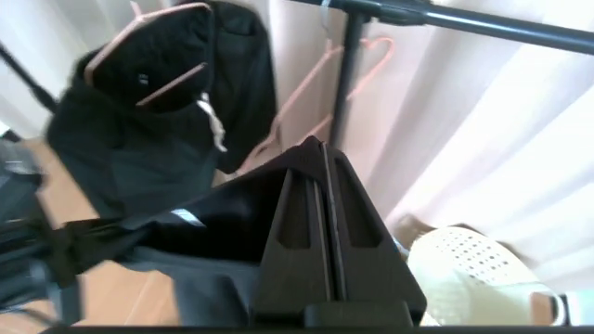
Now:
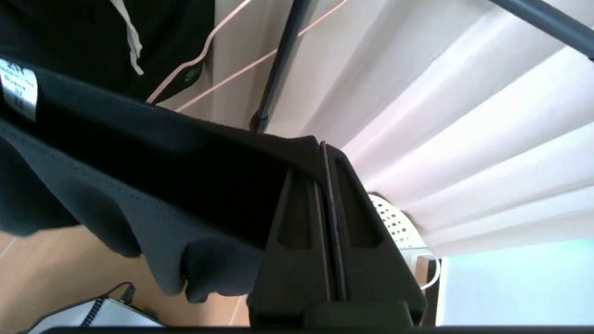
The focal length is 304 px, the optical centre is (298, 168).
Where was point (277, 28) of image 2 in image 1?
[330, 90]
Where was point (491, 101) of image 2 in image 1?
[565, 114]
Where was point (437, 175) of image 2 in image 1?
[528, 199]
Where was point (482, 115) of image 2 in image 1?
[559, 130]
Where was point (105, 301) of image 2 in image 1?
out of view
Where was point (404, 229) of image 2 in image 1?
[505, 262]
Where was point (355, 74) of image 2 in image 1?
[410, 115]
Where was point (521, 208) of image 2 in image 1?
out of view
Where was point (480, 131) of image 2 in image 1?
[563, 146]
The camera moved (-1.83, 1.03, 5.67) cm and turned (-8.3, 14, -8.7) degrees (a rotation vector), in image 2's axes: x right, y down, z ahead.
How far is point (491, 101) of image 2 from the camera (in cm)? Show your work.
Match in image 1: (565, 114)
Lens distortion: small
Corrected for the turn = (565, 114) rotated by (8.3, -14, 8.7) degrees = (467, 111)
Disparity in x = 467 - 491 = -24 px
Pixels from centre = 467 - 298 = 169 px
Depth = (focal length · move right - pixels from centre · move ahead) / disparity = (304 · (-1.83) - 169 · 5.67) / (-24) = (-556.32 - 958.23) / (-24) = -1514.55 / (-24) = 63.1 cm
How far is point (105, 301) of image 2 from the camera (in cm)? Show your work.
Match in image 1: out of view, so can't triangulate
Depth ≈ 85.6 cm
